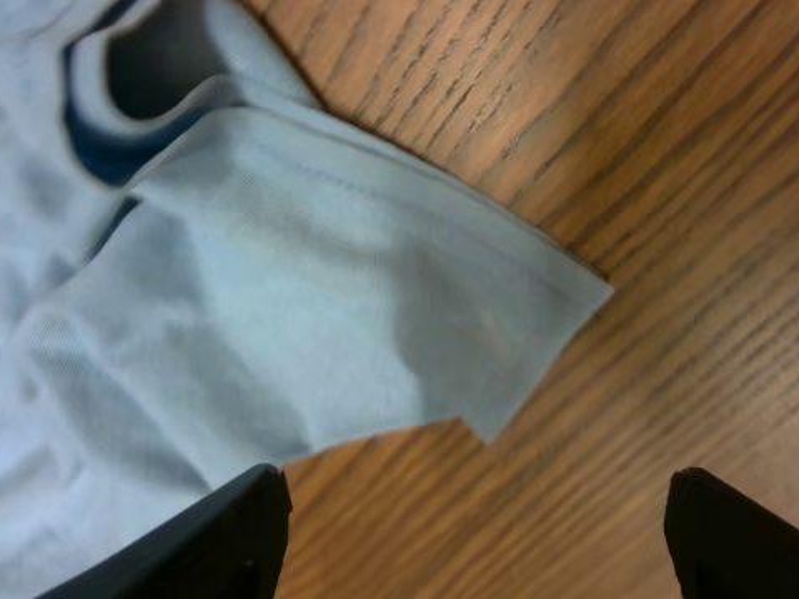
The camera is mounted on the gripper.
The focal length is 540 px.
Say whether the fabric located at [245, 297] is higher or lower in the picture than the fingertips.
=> higher
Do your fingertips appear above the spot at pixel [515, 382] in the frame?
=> no
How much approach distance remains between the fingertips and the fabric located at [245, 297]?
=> 2.9 in
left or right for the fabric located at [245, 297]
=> left
